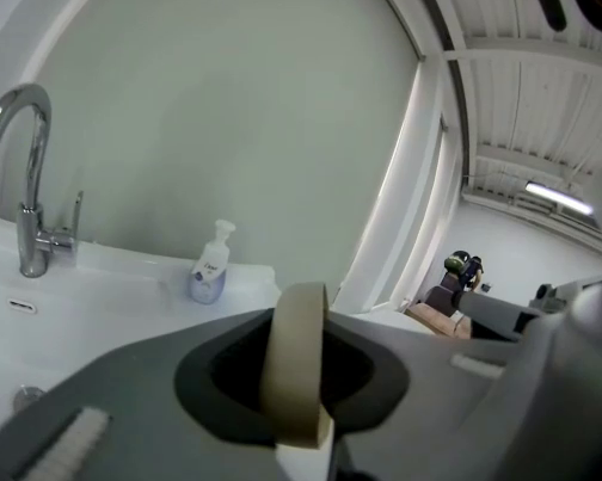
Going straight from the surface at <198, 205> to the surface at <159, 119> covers 23.5 cm.
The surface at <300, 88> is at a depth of 46.3 cm.
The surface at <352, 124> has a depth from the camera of 67.1 cm.
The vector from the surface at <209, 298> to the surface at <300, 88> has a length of 64.1 cm.
